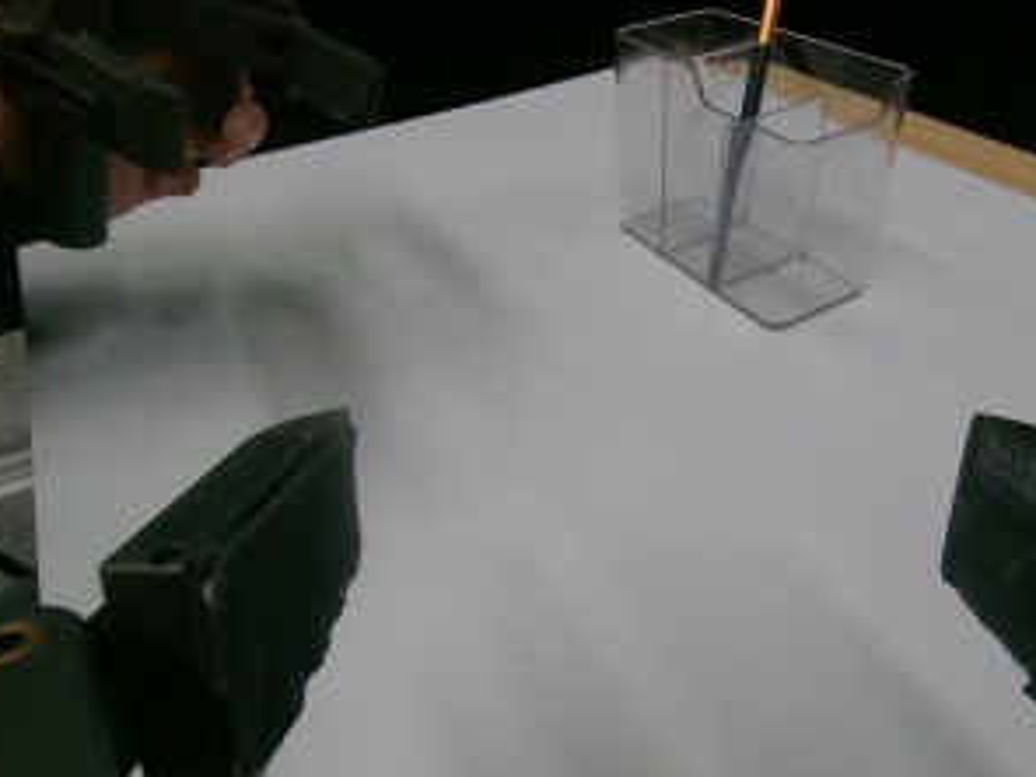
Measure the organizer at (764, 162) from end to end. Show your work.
Physical size ≈ 13.0 cm
Endpoints: (621, 140), (884, 201)
Apparent size = √((884 - 621)² + (201 - 140)²) = 270 px
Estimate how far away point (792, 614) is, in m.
0.230
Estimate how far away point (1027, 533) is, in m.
0.074
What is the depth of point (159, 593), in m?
0.062
